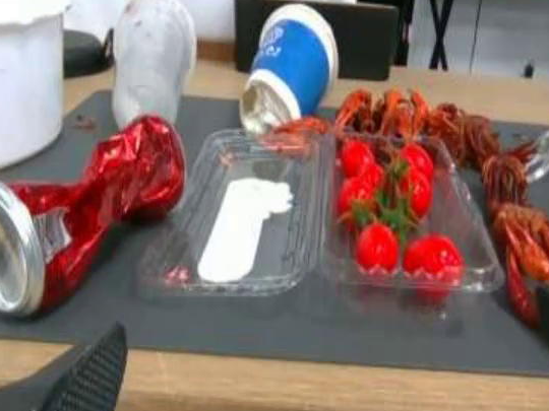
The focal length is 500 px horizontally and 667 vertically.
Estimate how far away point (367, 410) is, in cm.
24.0
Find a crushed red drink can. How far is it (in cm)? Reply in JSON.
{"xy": [31, 237], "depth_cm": 24.9}
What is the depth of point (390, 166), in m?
0.37
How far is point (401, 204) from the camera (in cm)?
34.7
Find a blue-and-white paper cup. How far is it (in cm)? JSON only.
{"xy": [295, 62], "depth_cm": 48.6}
